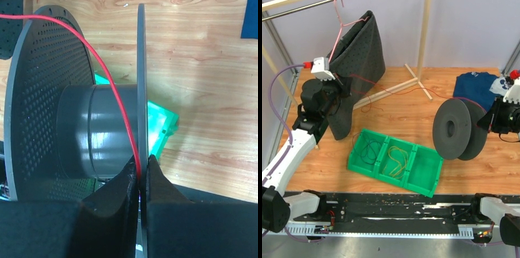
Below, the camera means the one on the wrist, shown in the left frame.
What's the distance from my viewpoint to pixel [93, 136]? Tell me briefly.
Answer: The camera is separated from pixel [93, 136] by 16.4 cm.
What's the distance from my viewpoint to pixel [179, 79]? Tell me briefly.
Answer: The camera is separated from pixel [179, 79] by 46.7 cm.
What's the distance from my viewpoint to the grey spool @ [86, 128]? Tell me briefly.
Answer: The camera is separated from the grey spool @ [86, 128] by 16.4 cm.
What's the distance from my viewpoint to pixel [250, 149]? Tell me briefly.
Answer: The camera is separated from pixel [250, 149] by 41.7 cm.
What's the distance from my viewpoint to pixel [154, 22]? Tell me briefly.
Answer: The camera is separated from pixel [154, 22] by 48.2 cm.
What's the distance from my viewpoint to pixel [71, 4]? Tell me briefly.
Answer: The camera is separated from pixel [71, 4] by 56.9 cm.
